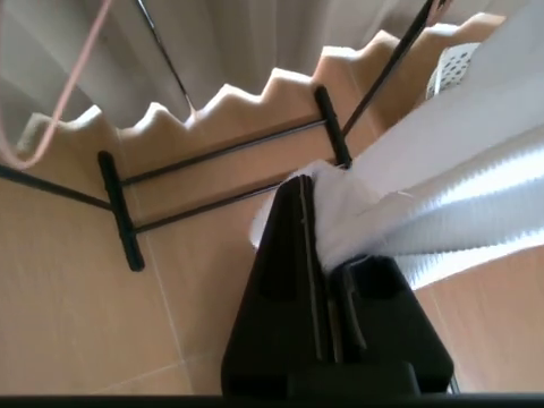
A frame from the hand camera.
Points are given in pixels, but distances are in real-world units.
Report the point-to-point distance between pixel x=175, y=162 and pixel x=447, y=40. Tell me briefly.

Approximately 109.9 cm.

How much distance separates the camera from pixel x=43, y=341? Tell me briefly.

Its depth is about 114.8 cm.

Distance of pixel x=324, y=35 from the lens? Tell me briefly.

The camera is 104.9 cm from pixel x=324, y=35.

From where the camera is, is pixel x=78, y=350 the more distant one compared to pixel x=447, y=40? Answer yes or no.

no

